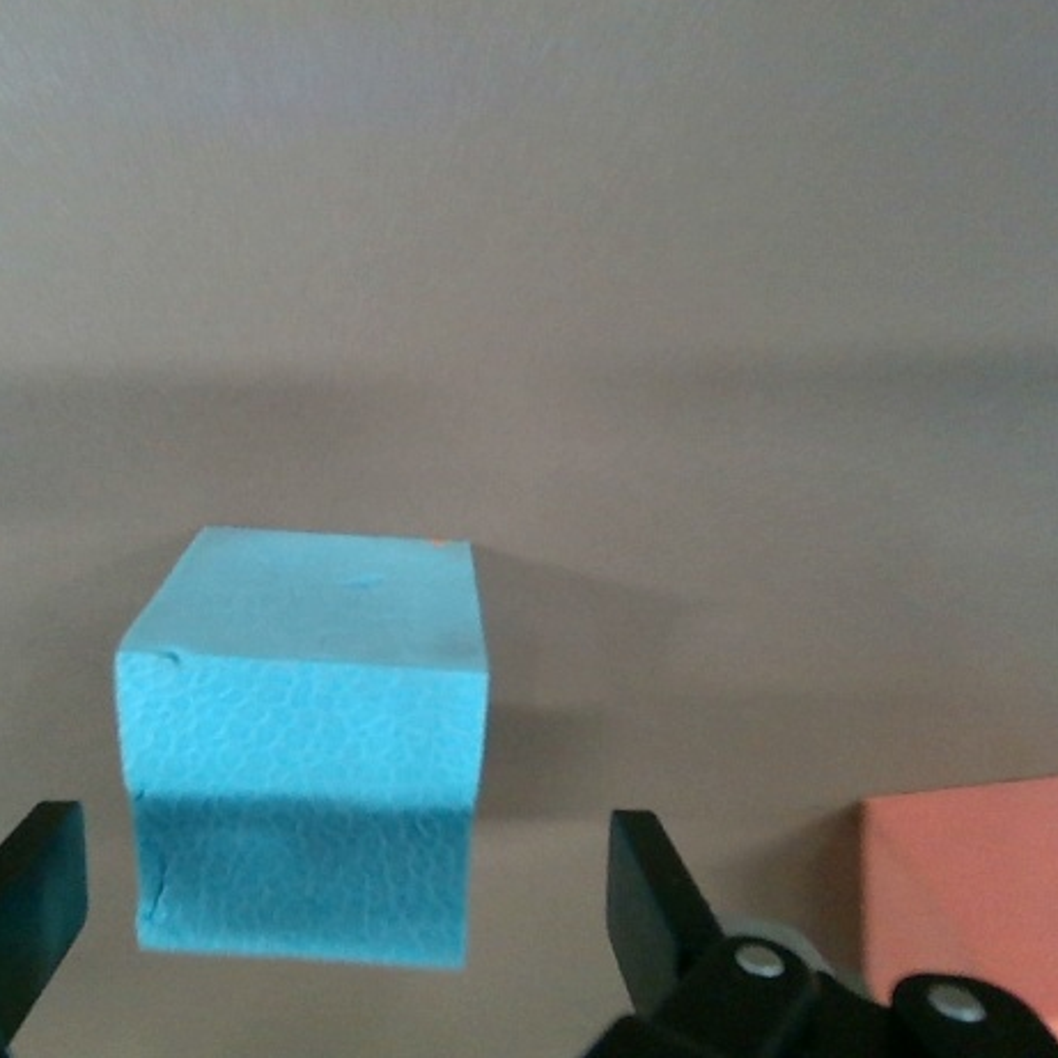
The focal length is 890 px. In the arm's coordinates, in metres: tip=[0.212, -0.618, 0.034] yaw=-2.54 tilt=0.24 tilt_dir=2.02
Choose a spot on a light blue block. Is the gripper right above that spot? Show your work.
Light blue block: at (308, 740)
Where the gripper would land: (348, 853)
Offset right in the image ≈ -0.004 m
Offset up in the image ≈ 0.034 m
Image right, in the arm's axes = (cos(yaw), sin(yaw)) = (cos(-2.54), sin(-2.54)) = (-0.824, -0.566)
Image up, in the arm's axes = (-sin(yaw), cos(yaw)) = (0.566, -0.824)
Move = offset right * image right + offset up * image up = -0.004 * (-0.824, -0.566) + 0.034 * (0.566, -0.824) = (0.023, -0.026) m
New position = tip + move = (0.212, -0.618) + (0.023, -0.026) = (0.235, -0.644) m
Distance to move = sqrt(0.023^2 + (-0.026)^2) = 0.035 m
Lined up (within 0.02 m)? 0.035 >= 0.02, so no
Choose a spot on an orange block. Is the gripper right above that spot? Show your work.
Orange block: at (1008, 912)
Where the gripper would land: (348, 853)
Offset right in the image ≈ 0.129 m
Offset up in the image ≈ -0.021 m
Image right, in the arm's axes = (cos(yaw), sin(yaw)) = (cos(-2.54), sin(-2.54)) = (-0.824, -0.566)
Image up, in the arm's axes = (-sin(yaw), cos(yaw)) = (0.566, -0.824)
Move = offset right * image right + offset up * image up = 0.129 * (-0.824, -0.566) + (-0.021) * (0.566, -0.824) = (-0.118, -0.056) m
New position = tip + move = (0.212, -0.618) + (-0.118, -0.056) = (0.094, -0.674) m
Distance to move = sqrt((-0.118)^2 + (-0.056)^2) = 0.131 m
Lined up (within 0.02 m)? 0.131 >= 0.02, so no
